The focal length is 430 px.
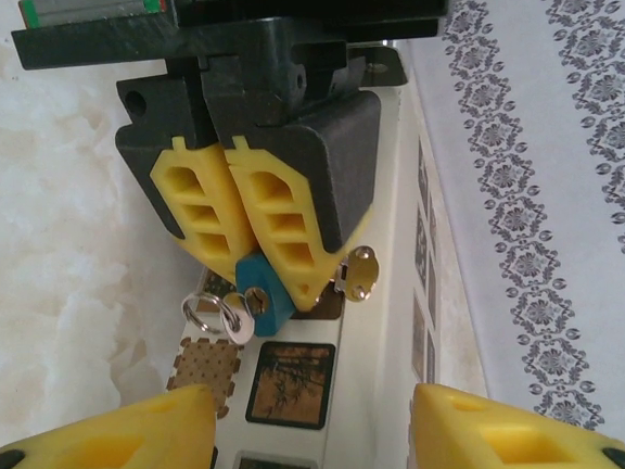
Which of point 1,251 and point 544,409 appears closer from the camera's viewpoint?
point 1,251

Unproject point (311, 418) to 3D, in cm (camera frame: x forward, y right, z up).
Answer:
(13.0, 0.0, -5.7)

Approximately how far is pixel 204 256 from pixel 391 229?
73 mm

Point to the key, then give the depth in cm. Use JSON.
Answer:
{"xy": [233, 322], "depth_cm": 11.7}

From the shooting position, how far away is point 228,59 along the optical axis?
0.085m

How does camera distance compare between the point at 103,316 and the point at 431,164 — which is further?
the point at 431,164

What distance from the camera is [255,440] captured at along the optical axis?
0.132 m

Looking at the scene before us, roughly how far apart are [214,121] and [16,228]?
16.1 cm

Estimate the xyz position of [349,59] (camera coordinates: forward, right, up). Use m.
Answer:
(0.120, 0.010, 0.049)

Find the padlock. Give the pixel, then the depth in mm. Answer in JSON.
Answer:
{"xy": [270, 305], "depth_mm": 126}

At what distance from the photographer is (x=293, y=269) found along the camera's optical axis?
12.4 centimetres

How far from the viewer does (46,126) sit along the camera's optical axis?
0.733ft

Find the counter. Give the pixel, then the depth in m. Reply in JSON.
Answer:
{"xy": [51, 250], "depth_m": 0.209}

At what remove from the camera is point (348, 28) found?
11.2cm

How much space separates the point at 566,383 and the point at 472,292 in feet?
0.496

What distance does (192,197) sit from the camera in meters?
0.116

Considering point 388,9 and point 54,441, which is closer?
point 54,441

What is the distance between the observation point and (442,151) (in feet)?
2.044

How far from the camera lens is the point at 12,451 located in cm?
6.4

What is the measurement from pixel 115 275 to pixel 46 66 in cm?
14.7
